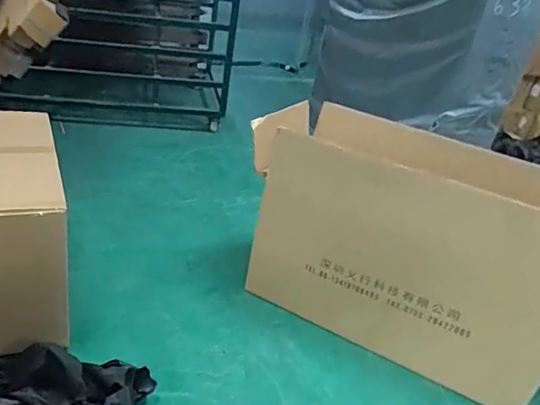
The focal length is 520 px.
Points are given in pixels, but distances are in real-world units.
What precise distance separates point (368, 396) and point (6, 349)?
0.880 meters

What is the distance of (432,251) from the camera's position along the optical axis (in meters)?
1.279

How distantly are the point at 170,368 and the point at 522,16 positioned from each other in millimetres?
1500

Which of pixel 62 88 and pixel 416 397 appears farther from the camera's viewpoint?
pixel 62 88

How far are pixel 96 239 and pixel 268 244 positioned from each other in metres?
0.585

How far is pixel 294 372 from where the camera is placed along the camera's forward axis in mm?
1313

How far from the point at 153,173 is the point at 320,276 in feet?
3.105

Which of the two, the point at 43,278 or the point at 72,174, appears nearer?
the point at 43,278

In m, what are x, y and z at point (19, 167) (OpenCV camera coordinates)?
(-0.628, -0.088, 1.252)

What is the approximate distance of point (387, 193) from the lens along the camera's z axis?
50.53 inches

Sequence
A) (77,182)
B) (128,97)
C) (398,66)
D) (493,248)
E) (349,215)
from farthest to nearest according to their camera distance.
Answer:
(128,97), (398,66), (77,182), (349,215), (493,248)

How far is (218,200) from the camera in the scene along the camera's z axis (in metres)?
1.984

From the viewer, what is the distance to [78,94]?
93.05 inches

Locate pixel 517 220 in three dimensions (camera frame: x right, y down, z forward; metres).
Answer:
(0.529, 0.040, 1.175)

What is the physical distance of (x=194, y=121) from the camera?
8.175 ft

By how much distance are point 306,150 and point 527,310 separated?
619mm

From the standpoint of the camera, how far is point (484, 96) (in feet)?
6.145

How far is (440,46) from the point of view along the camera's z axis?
1.965 m

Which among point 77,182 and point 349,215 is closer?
point 349,215

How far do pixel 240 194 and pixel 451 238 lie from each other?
0.936 metres

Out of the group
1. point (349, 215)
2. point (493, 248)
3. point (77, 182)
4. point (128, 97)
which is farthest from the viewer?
point (128, 97)

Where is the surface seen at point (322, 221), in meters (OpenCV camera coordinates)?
(0.134, 0.051, 1.385)

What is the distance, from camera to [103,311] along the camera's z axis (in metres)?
1.368
